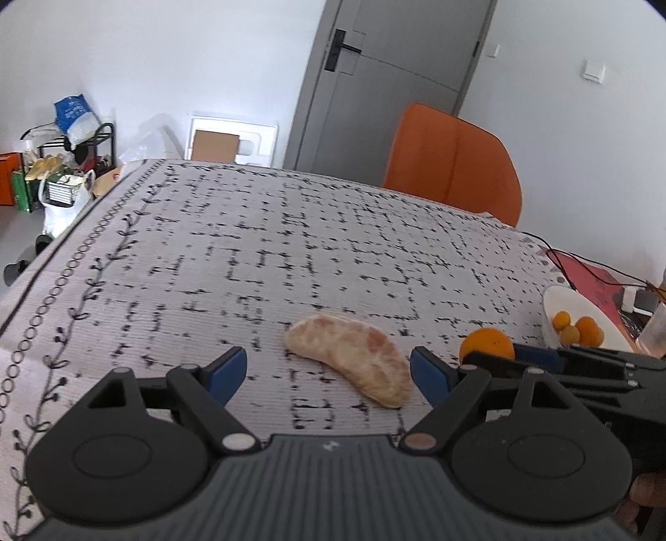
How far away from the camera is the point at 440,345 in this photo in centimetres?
23.5

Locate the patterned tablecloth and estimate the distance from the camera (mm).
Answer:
(249, 233), 282 mm

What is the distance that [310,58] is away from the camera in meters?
1.233

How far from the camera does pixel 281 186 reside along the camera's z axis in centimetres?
38.4

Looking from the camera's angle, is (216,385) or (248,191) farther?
(248,191)

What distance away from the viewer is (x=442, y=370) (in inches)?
4.32

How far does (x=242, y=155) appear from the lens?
149.0 centimetres

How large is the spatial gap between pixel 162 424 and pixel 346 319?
0.512 feet

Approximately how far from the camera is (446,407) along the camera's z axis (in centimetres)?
7.3

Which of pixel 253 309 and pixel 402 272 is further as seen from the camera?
pixel 402 272

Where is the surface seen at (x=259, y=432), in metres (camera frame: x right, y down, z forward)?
(-0.038, 0.082, 0.147)

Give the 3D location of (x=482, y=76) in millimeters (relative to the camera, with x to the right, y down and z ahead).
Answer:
(818, -1085, 1263)

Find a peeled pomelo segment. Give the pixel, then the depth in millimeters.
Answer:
[354,358], 189 millimeters

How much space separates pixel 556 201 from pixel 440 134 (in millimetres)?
599

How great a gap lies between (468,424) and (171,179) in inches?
15.16

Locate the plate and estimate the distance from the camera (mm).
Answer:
(557, 304), 297 mm

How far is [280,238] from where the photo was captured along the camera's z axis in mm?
290

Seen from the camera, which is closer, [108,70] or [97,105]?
[108,70]

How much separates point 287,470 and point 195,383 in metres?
0.045

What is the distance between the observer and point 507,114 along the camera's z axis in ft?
3.675
